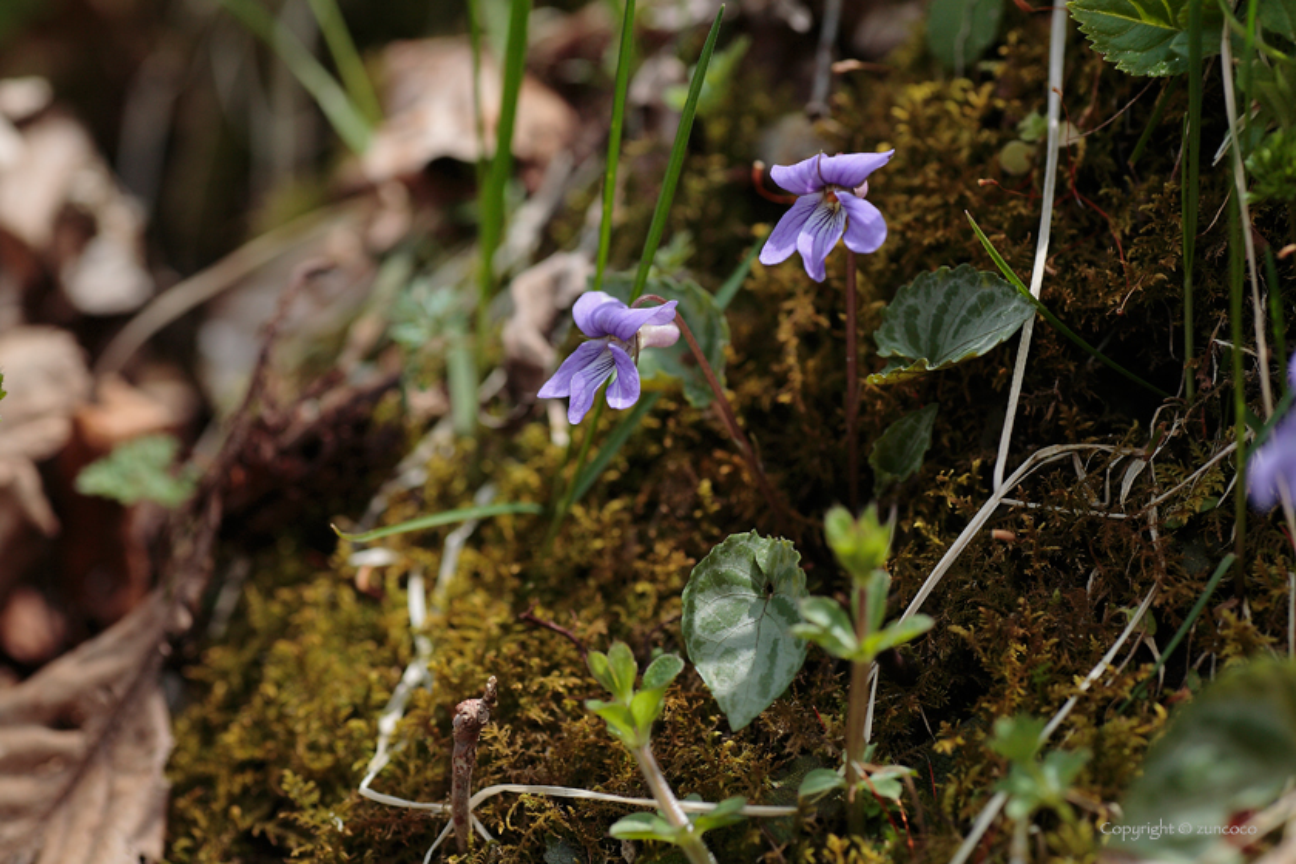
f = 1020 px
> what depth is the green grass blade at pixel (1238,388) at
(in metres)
0.099 m
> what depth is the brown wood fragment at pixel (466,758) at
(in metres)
0.108 m
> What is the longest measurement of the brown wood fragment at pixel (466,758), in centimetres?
1.9 cm
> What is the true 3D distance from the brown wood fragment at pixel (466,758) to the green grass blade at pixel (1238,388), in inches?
3.4 in
